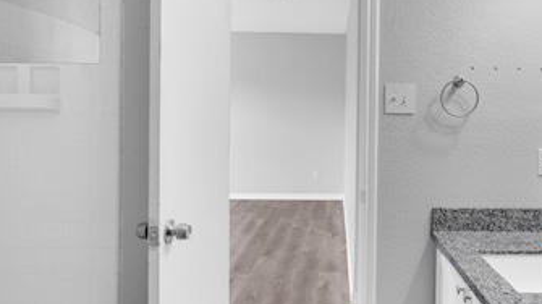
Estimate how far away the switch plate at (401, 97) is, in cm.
206.2
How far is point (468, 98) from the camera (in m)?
2.07
